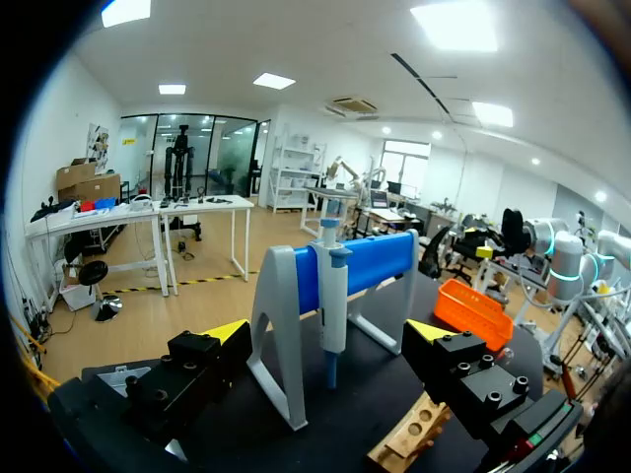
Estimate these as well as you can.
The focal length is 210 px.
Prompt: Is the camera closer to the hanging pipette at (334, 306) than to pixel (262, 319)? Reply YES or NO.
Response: YES.

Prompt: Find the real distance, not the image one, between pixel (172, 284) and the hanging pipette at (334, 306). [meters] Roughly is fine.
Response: 2.0

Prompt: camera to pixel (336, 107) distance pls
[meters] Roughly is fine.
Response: 3.9

